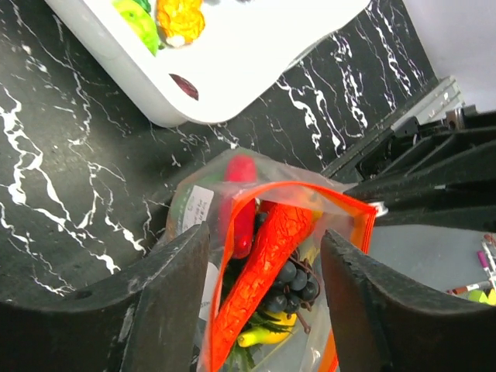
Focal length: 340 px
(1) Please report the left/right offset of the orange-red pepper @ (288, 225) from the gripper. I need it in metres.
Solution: right: 0.018
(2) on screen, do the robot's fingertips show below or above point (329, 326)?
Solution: above
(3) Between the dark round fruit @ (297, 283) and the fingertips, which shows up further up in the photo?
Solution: the fingertips
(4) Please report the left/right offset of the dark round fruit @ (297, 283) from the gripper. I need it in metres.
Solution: right: 0.027
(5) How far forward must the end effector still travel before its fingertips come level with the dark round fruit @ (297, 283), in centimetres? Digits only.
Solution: 4.0
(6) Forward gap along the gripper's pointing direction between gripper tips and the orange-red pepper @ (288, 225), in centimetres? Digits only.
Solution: 6.4
